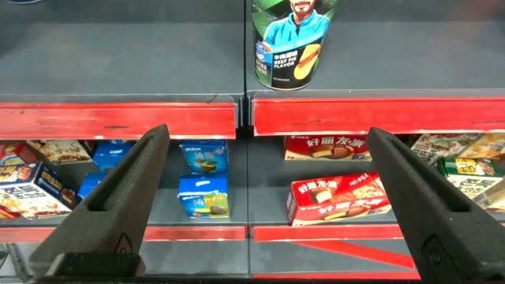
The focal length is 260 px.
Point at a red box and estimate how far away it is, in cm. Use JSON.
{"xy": [327, 199], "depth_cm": 54.5}
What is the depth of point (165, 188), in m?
0.660
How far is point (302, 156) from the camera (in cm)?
70.8
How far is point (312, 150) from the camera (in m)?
0.685
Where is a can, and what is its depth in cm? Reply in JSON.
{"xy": [289, 20], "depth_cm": 22.7}
